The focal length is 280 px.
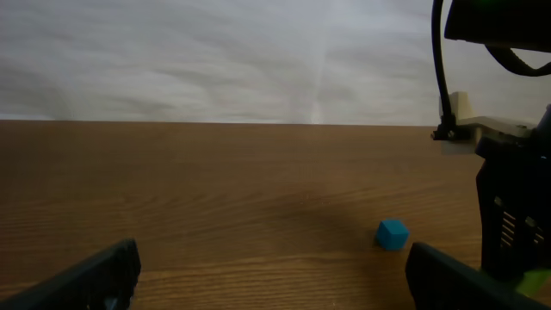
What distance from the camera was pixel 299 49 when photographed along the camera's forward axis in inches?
23.30

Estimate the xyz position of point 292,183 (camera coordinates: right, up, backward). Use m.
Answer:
(0.038, -0.046, -0.457)

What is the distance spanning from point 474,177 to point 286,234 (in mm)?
421

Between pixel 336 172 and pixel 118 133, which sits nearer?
pixel 336 172

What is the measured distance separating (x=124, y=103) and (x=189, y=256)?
40.8 centimetres

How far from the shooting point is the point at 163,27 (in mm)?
523

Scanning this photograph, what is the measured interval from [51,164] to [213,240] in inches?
12.11

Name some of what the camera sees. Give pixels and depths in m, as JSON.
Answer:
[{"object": "blue cube", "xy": [392, 232], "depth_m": 0.339}, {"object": "counter", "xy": [172, 189], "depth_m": 0.412}]

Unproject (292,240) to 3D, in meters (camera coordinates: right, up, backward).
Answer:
(0.029, -0.106, -0.347)

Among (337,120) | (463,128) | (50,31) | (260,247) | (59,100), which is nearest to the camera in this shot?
(463,128)

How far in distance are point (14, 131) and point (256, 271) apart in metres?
0.54

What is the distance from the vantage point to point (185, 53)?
0.56 metres

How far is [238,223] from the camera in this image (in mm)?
366

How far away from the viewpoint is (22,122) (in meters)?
0.55

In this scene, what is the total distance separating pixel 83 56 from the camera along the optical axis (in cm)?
52.0

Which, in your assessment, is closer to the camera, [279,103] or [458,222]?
[458,222]

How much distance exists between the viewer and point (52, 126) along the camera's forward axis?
0.55 metres

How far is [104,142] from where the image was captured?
51.3 centimetres
